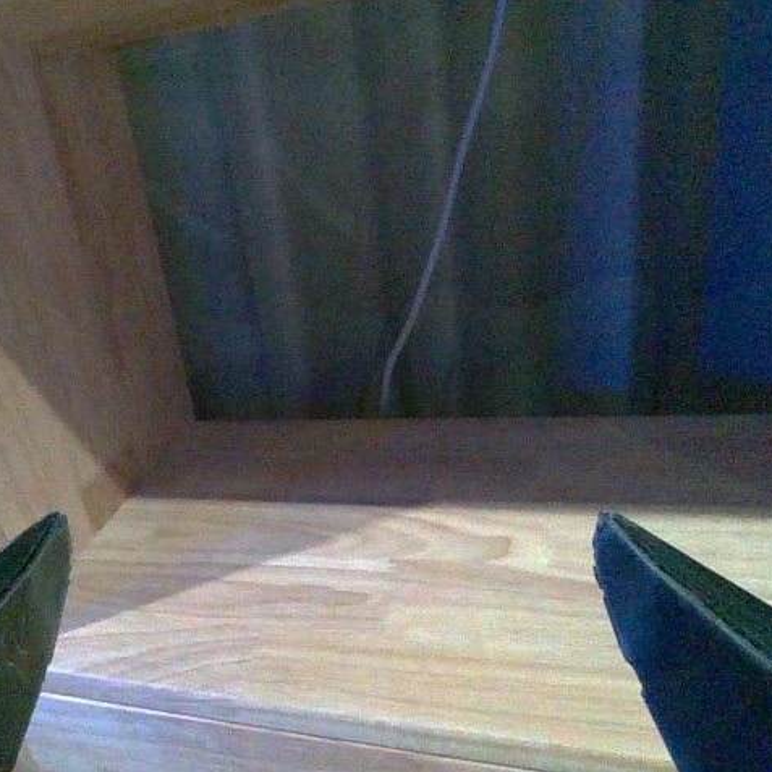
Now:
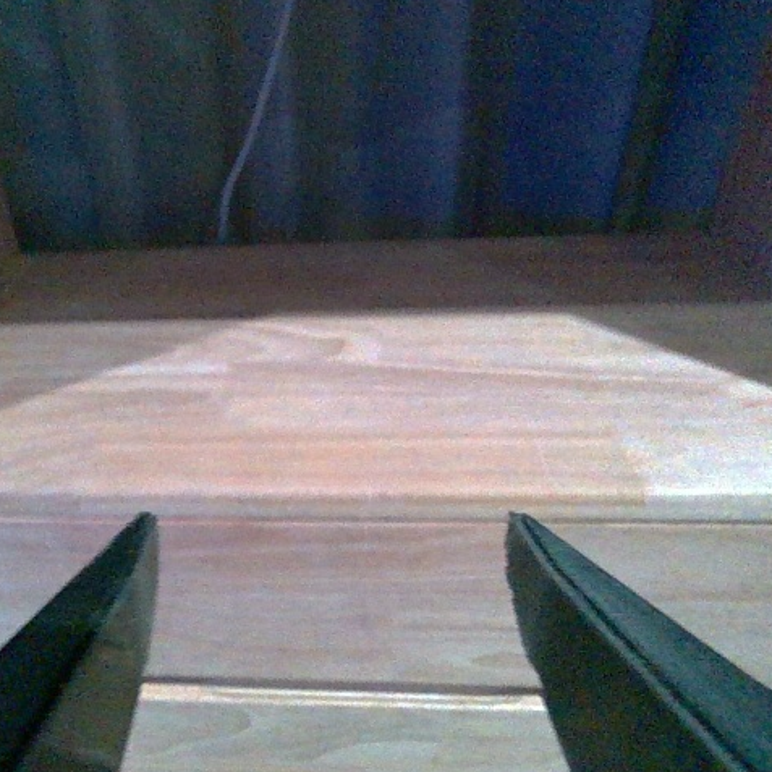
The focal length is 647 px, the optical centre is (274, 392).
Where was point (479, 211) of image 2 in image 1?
[659, 380]
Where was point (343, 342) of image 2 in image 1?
[510, 542]
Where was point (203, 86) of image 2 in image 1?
[368, 267]
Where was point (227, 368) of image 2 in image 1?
[388, 566]
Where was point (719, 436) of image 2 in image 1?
out of view
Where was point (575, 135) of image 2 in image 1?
[770, 304]
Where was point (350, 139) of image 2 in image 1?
[514, 312]
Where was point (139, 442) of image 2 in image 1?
[299, 647]
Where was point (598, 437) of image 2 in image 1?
out of view
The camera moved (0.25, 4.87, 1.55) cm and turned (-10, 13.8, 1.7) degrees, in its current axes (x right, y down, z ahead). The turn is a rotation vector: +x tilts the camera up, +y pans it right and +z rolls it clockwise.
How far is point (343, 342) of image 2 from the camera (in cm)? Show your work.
In image 1: (510, 542)
Lens distortion: small
Without the rotation = (510, 542) rotated by (10, -13.8, -1.7) degrees = (343, 417)
Parallax in y = 417 - 342 = 75 px
Pixels from centre = 417 - 392 = 25 px
Depth = (focal length * move down - pixels from centre * move ahead) / parallax = (647 * 4.87 - 25 * 1.55) / 75 = (3150.89 - 38.75) / 75 = 3112.14 / 75 = 41.5 cm
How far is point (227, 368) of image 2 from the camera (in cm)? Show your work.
In image 1: (388, 566)
Lens distortion: small
Without the rotation = (388, 566) rotated by (10, -13.8, -1.7) degrees = (233, 446)
Parallax in y = 446 - 368 = 78 px
Pixels from centre = 446 - 392 = 54 px
Depth = (focal length * move down - pixels from centre * move ahead) / parallax = (647 * 4.87 - 54 * 1.55) / 78 = (3150.89 - 83.7) / 78 = 3067.19 / 78 = 39.3 cm
